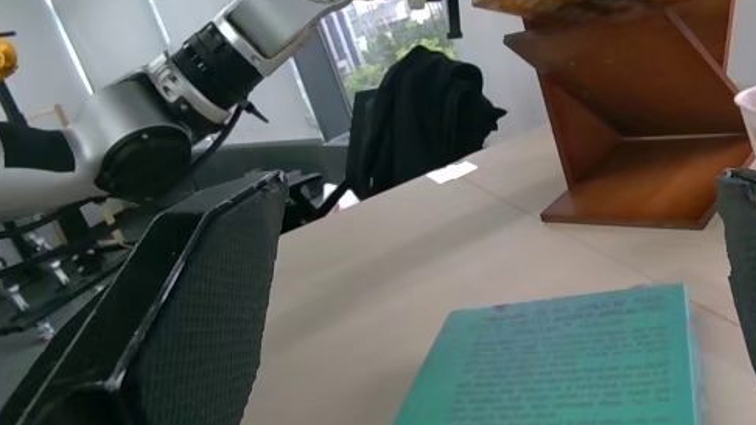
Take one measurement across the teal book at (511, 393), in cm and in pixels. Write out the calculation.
Actual size ≈ 15.1 cm
Endpoints: (409, 393), (697, 393)
Size in the image = 697 - 409 = 288 px
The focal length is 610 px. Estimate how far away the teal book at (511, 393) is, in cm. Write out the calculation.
Distance = focal length × actual size / size in the image = 610 × 15.1 / 288 = 32.0 cm
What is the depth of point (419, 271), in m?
0.546
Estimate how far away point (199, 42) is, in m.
0.412
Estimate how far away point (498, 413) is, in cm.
30.2
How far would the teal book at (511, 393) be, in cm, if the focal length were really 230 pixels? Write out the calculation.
Distance = focal length × actual size / size in the image = 230 × 15.1 / 288 = 12.1 cm
